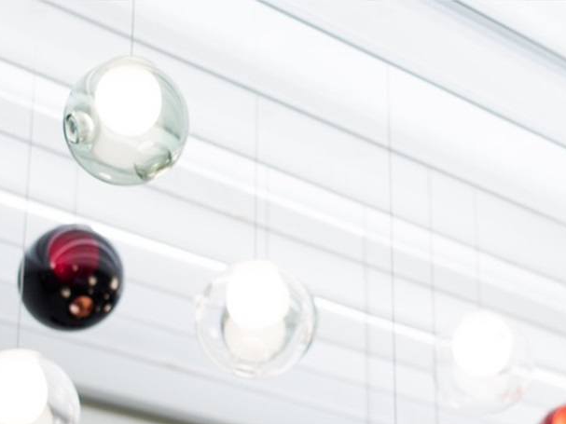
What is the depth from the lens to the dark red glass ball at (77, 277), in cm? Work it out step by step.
Edge pixels: (70, 223), (70, 331)
Actual size parallel to the image plane ≈ 29.4 cm
Size in the image = 331 − 223 = 108 px
Focal length ≈ 1660 px
Distance from the camera = focal length × actual size ÷ size in the image = 1660 × 29.4 ÷ 108 = 451.9 cm
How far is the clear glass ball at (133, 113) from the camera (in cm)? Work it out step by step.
Edge pixels: (125, 55), (125, 186)
Actual size parallel to the image plane ≈ 30.9 cm
Size in the image = 186 − 55 = 131 px
Distance from the camera = focal length × actual size ÷ size in the image = 1660 × 30.9 ÷ 131 = 391.6 cm
